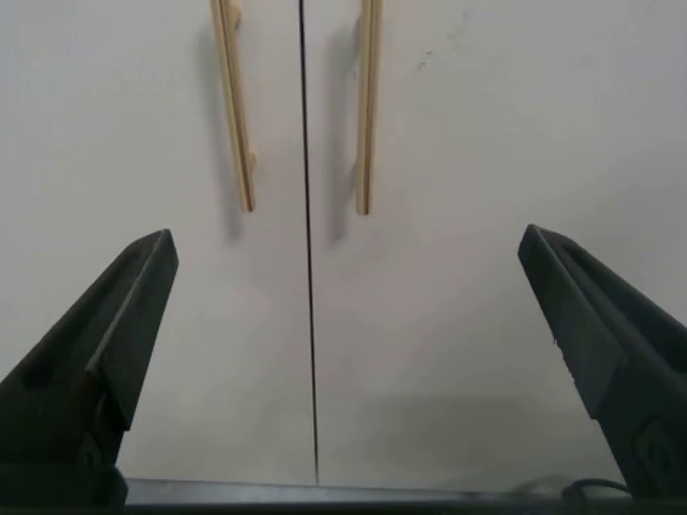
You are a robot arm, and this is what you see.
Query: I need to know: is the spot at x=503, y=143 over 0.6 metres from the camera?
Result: Nope
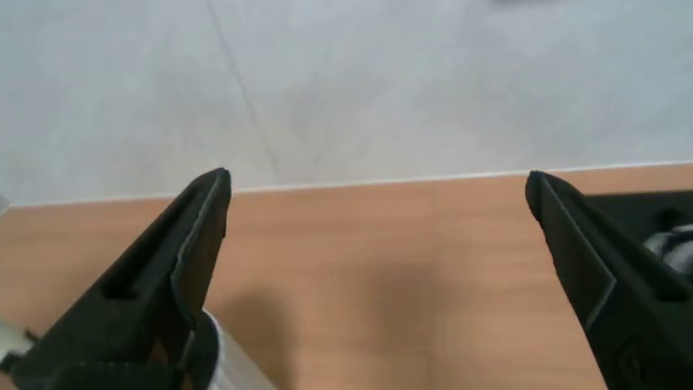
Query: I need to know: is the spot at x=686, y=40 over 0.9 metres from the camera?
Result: Nope
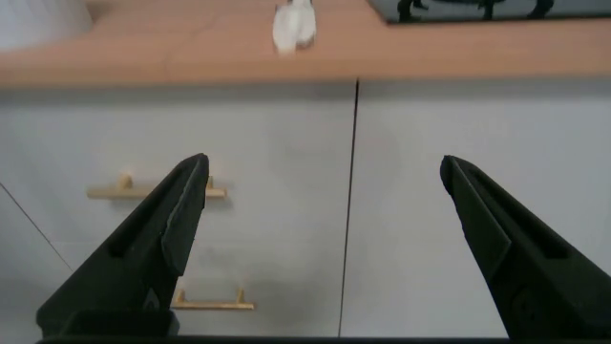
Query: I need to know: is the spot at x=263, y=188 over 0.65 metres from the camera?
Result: Nope
